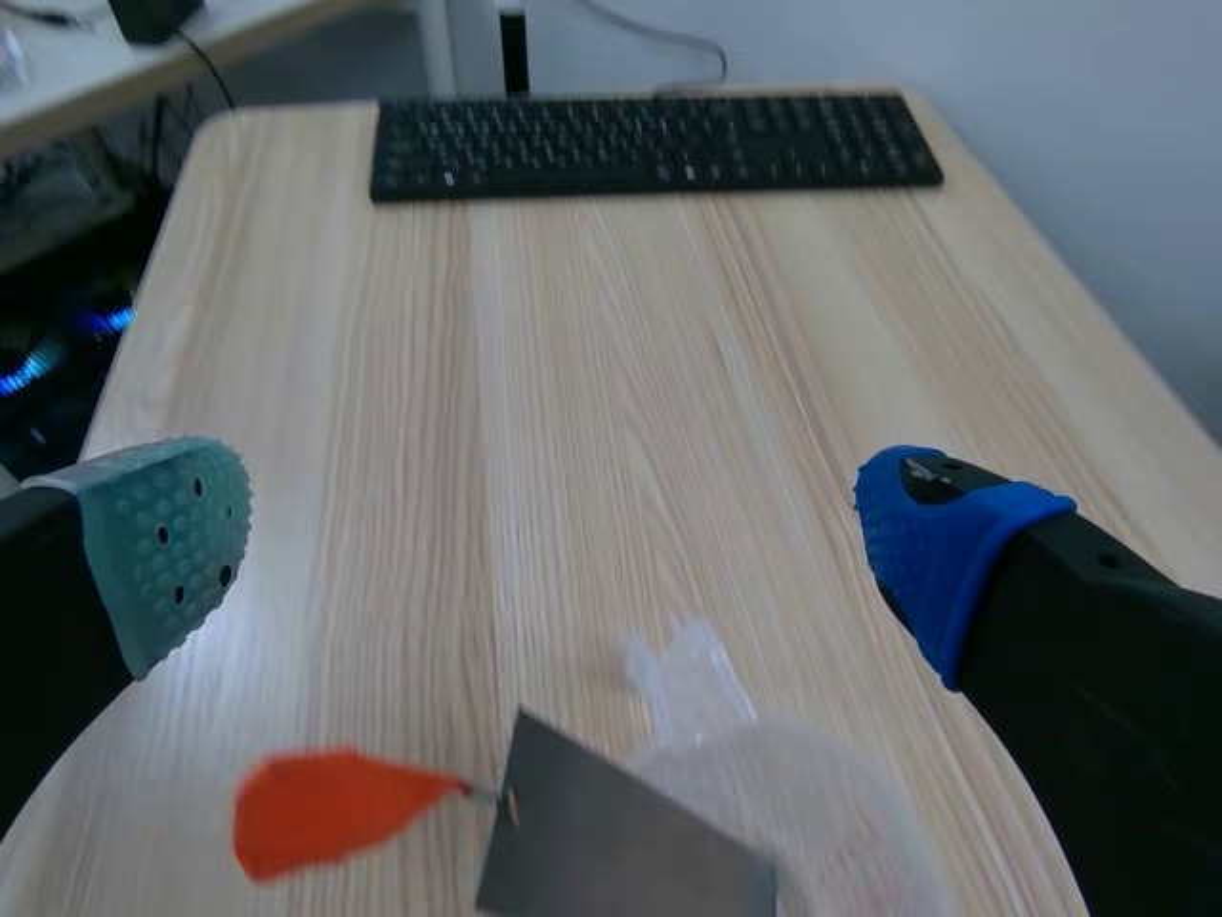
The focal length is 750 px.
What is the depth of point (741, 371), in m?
0.43
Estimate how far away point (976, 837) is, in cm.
27.9
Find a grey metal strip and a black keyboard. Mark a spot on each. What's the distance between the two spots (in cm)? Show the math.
Grey metal strip: pixel (621, 849), depth ≈ 27.2 cm
Black keyboard: pixel (650, 144), depth ≈ 56.1 cm
Gap in the image plane ≈ 37.8 cm
Depth gap = 56.1 - 27.2 = 28.9 cm
Straight-line distance = √(gap in the image plane² + depth gap²) = √(37.8² + 28.9²) = 47.6 cm
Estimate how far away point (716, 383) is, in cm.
42.3
